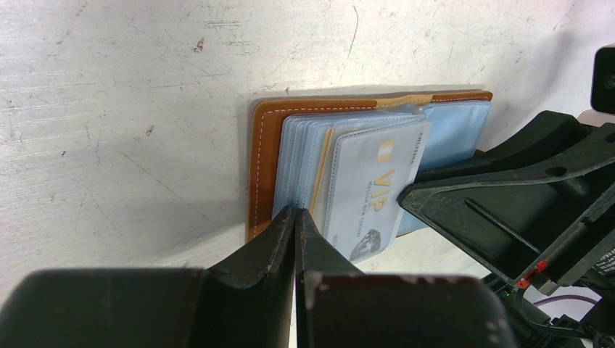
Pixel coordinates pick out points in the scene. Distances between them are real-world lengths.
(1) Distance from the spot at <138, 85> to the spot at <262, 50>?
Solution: I get 4.4 cm.
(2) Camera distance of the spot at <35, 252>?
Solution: That's 11.0 cm.
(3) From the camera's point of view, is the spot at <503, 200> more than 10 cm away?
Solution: yes
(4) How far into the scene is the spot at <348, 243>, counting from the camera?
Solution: Looks like 17.3 cm.
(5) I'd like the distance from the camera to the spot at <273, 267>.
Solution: Approximately 7.9 cm.
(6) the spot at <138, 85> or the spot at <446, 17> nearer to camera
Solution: The closer one is the spot at <138, 85>.
